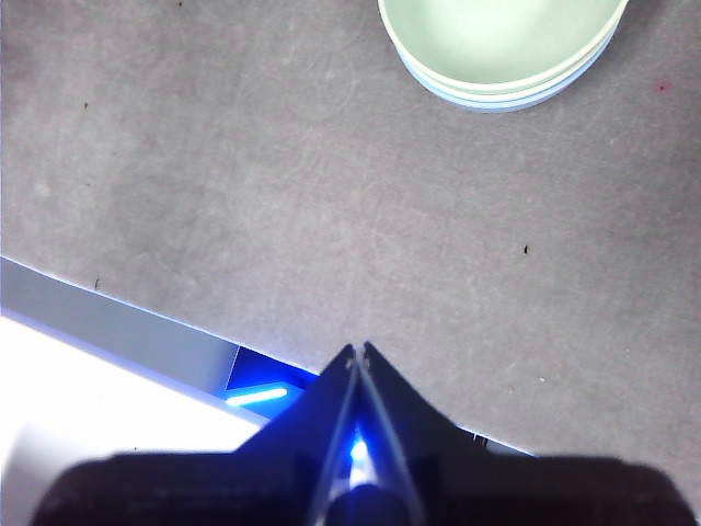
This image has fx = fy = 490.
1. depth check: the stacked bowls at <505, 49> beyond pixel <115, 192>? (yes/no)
No.
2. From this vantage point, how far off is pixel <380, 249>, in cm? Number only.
36.1
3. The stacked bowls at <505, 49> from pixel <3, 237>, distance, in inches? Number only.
17.9
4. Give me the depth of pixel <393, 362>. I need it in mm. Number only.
354
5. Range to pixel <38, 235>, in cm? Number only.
44.1
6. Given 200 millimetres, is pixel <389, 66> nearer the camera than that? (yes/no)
No.
